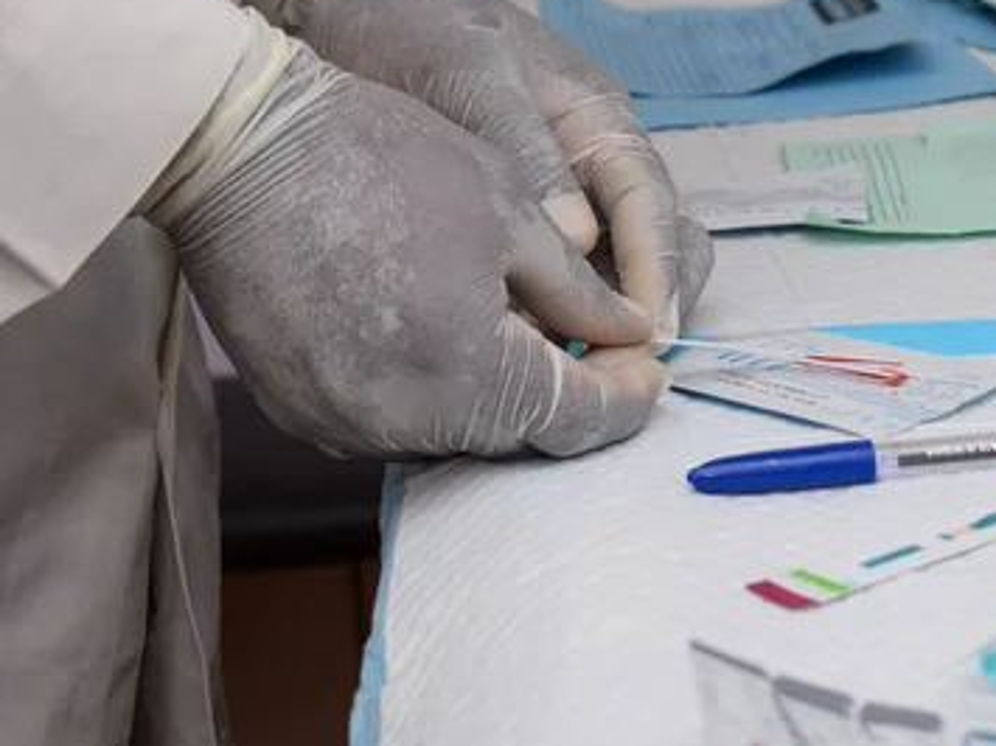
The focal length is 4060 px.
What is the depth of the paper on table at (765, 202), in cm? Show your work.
Endpoints: (685, 204), (867, 192)
Physical size ≈ 5.7 cm
Apparent size = √((867 − 685)² + (204 − 192)²) = 182 px
Depth = focal length × physical size ÷ apparent size = 4060 × 5.7 ÷ 182 = 127.2 cm
